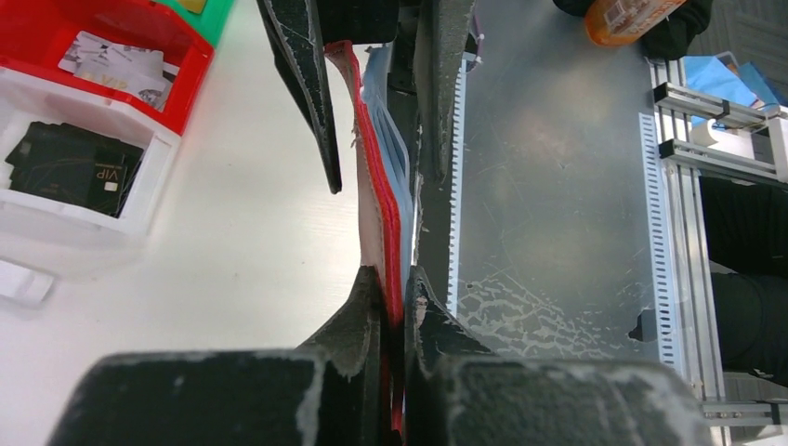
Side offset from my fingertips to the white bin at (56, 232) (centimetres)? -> left: 35.6
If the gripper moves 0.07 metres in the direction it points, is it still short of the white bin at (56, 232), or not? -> yes
